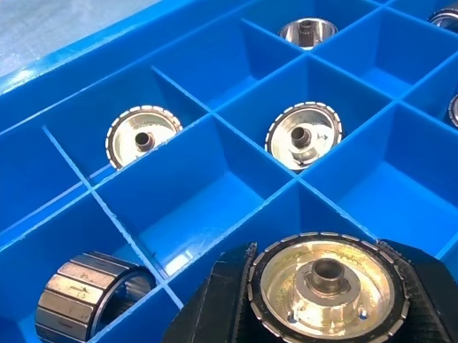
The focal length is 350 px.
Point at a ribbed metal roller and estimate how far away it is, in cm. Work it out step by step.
Location: (327, 286)
Edge pixels: (254, 324), (407, 309)
Size in pixels = √((407 - 254)² + (324 - 309)²) = 154 px
Real size ≈ 3.2 cm
Distance = focal length · real size / size in pixels = 350 · 3.2 / 154 = 7.3 cm
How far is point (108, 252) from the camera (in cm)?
14.9
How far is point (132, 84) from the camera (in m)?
0.167
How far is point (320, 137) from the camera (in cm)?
15.8
